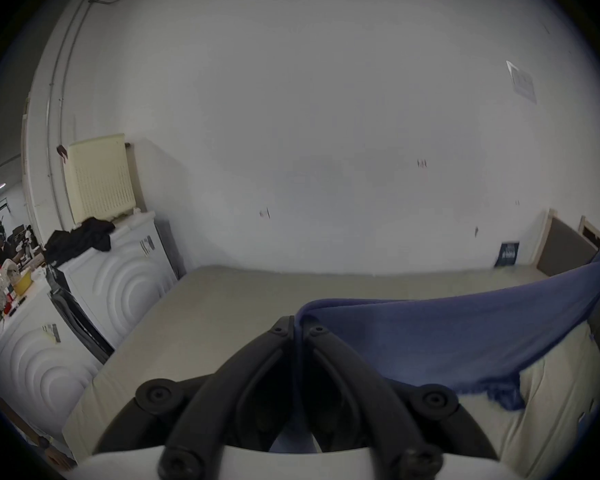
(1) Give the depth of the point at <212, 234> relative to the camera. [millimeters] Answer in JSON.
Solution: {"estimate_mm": 926}
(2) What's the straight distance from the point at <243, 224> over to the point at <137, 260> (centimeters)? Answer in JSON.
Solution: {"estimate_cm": 55.4}
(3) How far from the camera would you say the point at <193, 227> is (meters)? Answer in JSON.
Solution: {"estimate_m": 0.932}
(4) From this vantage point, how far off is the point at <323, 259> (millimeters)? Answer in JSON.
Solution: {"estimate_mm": 854}
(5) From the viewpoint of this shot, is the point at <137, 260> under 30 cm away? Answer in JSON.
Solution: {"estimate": false}
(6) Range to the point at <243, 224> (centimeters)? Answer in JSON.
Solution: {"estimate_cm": 86.2}
